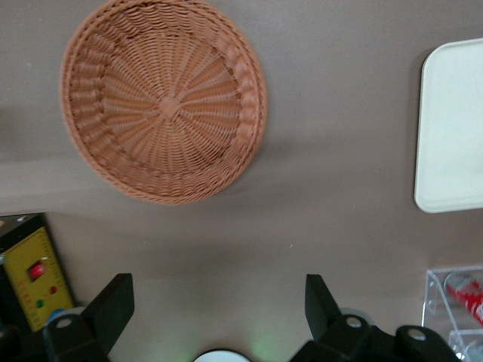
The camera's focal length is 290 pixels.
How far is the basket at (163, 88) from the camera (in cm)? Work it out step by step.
Physical span ≈ 28.9 cm
Edges: (62, 102), (266, 102)
Apparent span = 266 - 62 = 204 px
Depth = focal length × physical span / apparent span = 290 × 28.9 / 204 = 41.1 cm
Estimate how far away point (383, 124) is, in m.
0.464
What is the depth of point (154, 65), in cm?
43.4
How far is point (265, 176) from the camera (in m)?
0.499
